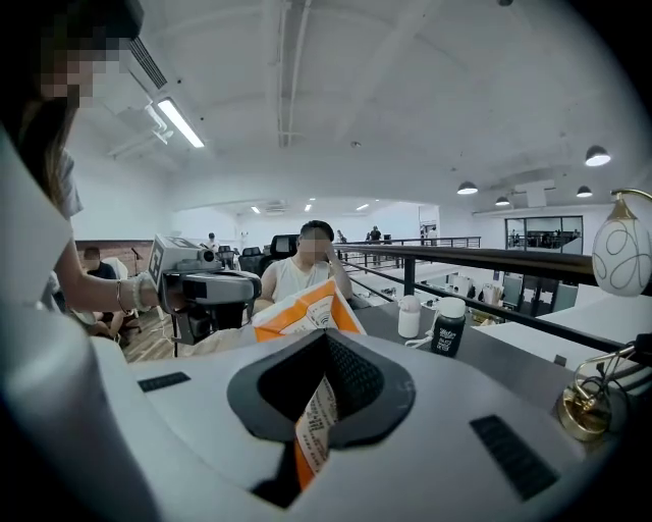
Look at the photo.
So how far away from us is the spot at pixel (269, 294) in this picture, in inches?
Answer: 33.1 in
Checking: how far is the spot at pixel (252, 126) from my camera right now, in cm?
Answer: 228.9 cm
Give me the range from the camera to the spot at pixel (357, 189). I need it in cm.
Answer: 360.1 cm
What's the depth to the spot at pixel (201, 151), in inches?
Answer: 100.4 in
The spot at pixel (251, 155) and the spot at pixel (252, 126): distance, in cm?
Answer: 78.1 cm
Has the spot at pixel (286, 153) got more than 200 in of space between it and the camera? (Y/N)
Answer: N
